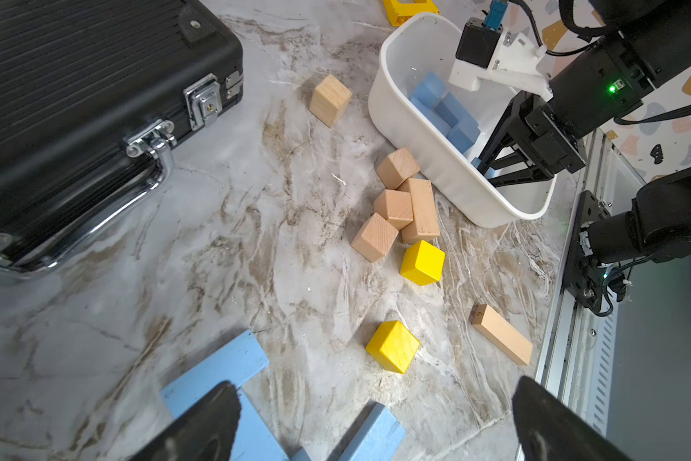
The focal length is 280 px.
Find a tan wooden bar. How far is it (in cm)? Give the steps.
Pixel: (502, 334)
Edge pixels: (472, 307), (530, 360)
Span in the image = sqrt((530 - 472)^2 + (360 - 307)^2) = 79 px
Actual span ≈ 8.3 cm
Distance from the camera = focal length * actual span / span in the image = 280 * 8.3 / 79 = 29.4 cm
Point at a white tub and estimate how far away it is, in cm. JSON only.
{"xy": [391, 116], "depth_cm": 29.2}
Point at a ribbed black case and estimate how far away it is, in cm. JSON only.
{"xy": [73, 88], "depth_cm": 15.7}
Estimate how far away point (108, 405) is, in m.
0.170
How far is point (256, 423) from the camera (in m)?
0.188
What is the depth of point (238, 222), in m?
0.232
